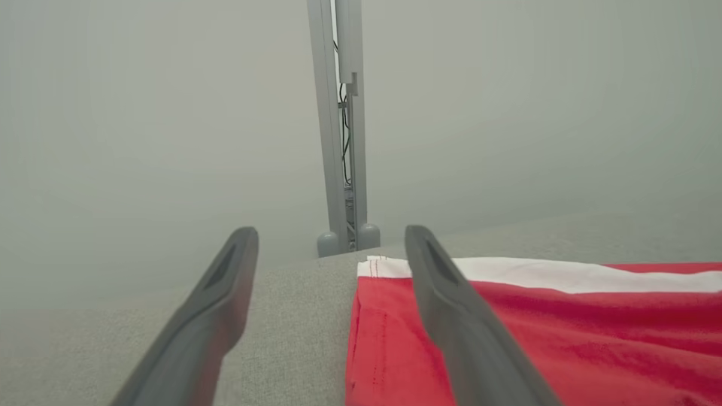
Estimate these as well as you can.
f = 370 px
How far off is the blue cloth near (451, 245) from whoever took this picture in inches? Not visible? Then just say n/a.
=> n/a
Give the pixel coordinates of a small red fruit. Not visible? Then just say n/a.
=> n/a
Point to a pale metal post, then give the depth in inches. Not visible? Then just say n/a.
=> (349, 34), 22.8 inches
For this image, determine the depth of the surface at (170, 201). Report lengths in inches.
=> 23.2
